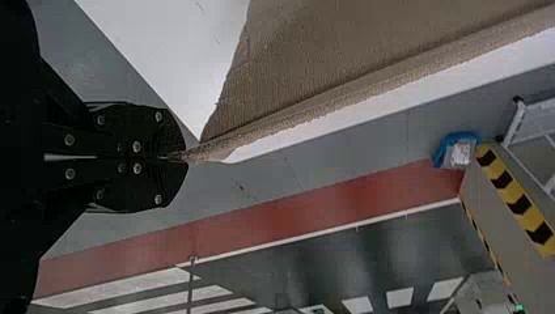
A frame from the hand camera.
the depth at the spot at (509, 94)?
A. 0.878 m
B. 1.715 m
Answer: B
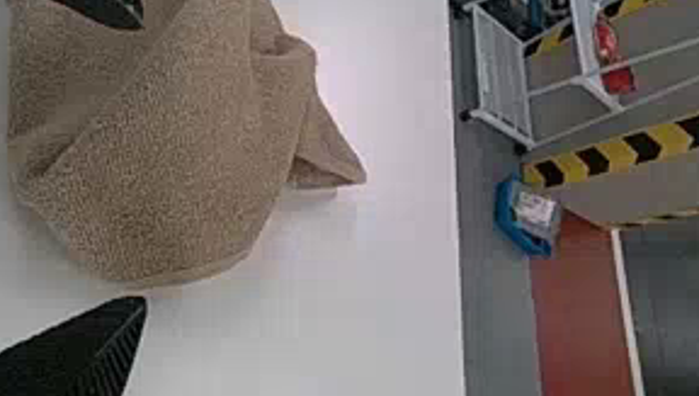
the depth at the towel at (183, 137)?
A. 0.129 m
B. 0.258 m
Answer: B
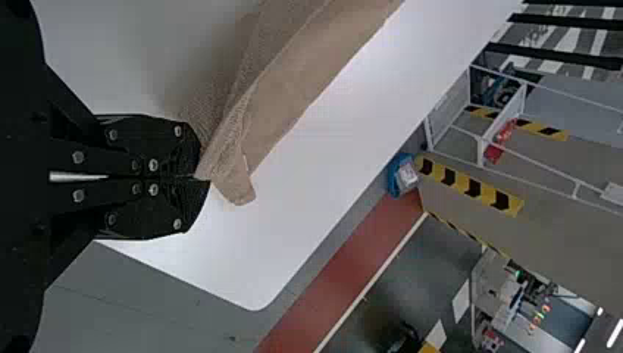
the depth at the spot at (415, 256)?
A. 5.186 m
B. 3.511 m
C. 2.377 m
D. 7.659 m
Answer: B
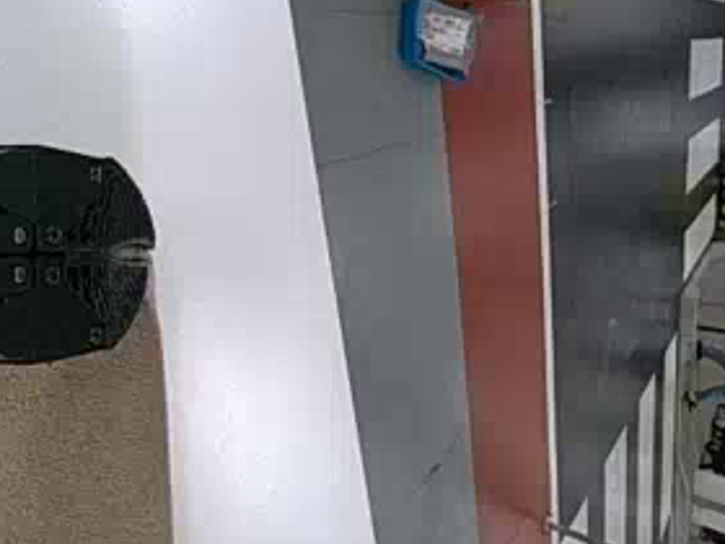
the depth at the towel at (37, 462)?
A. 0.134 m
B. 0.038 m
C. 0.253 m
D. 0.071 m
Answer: C
